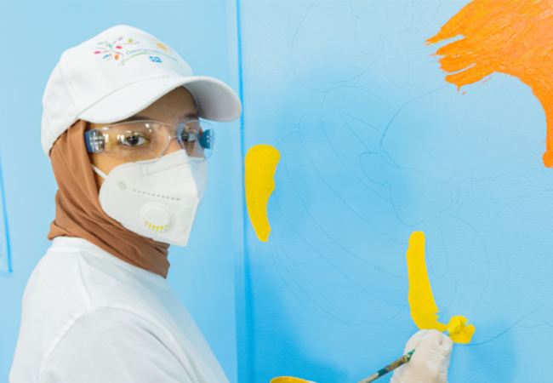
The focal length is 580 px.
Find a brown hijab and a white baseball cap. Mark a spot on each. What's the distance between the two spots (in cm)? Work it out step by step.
Brown hijab: pixel (90, 210), depth: about 71.4 cm
White baseball cap: pixel (124, 82), depth: about 69.3 cm
Difference across the image: about 16.0 cm
Depth difference = 71.4 - 69.3 = 2.1 cm
Distance = sqrt(difference across the image^2 + depth difference^2) = sqrt(16.0^2 + 2.1^2) = 16.1 cm
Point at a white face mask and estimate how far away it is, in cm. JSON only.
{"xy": [156, 196], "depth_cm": 72.2}
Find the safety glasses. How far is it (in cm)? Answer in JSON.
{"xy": [151, 139], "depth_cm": 71.7}
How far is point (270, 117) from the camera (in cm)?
88.9
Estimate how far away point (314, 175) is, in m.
0.860
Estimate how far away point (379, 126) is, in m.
0.794
